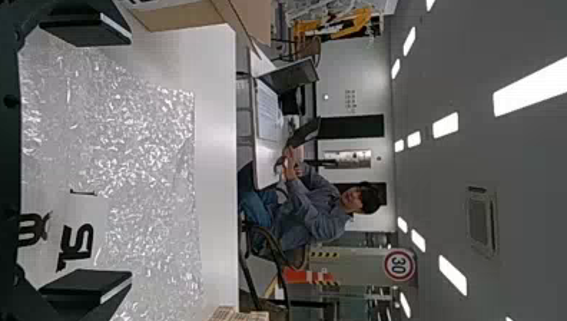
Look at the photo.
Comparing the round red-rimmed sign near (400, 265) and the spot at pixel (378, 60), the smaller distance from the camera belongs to the round red-rimmed sign near (400, 265).
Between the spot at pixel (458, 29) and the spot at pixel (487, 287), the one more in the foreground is the spot at pixel (487, 287).
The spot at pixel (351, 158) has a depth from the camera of 1031 cm.
